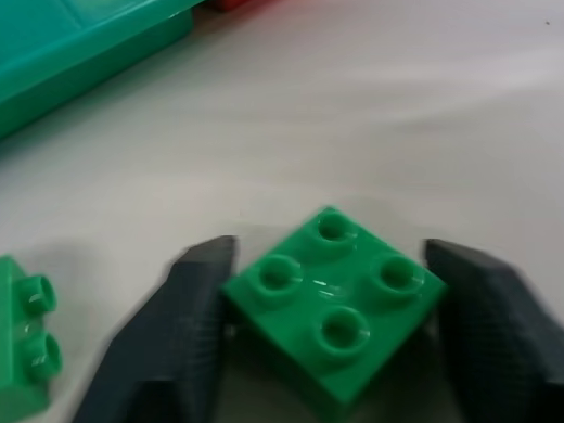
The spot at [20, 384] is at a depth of 8.6 cm.
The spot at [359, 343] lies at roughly 7.3 cm from the camera.
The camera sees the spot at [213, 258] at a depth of 8.9 cm.
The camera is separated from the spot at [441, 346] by 9.0 cm.
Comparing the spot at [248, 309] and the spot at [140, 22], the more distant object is the spot at [140, 22].
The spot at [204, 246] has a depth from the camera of 9.8 cm.
